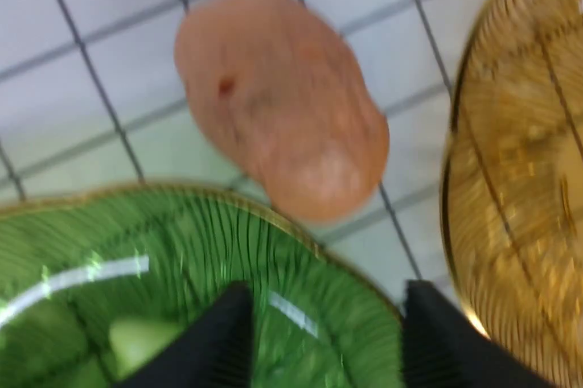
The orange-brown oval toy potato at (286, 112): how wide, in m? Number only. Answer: 0.056
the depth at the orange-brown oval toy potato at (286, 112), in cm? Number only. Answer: 16.7
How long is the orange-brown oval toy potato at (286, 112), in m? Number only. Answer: 0.087
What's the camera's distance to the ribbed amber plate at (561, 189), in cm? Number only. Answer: 24.2
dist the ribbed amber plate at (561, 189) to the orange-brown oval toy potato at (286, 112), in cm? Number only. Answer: 14.7
